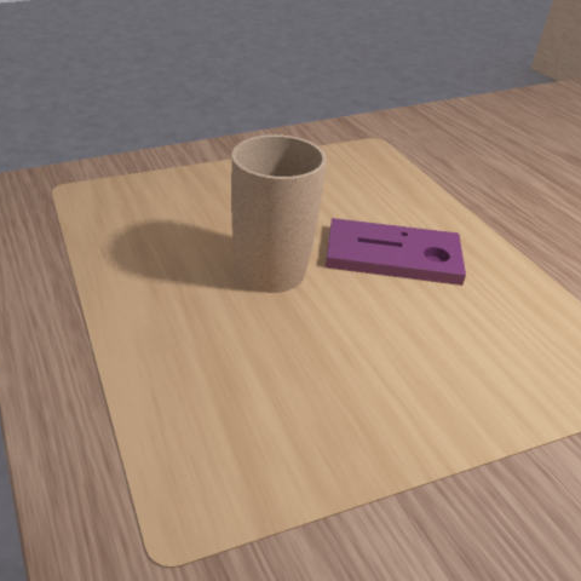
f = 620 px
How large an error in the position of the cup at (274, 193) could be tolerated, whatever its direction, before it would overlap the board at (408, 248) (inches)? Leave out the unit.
0.7
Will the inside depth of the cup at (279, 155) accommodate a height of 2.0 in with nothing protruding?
yes
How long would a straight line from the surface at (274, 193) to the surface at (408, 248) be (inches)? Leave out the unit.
6.2
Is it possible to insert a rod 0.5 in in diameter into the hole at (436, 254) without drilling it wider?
yes
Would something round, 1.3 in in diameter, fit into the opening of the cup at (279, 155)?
yes
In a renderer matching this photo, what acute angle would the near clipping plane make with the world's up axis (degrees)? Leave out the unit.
39
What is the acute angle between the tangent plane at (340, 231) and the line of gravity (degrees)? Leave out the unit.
90
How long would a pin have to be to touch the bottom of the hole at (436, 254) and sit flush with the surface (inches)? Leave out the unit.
0.4
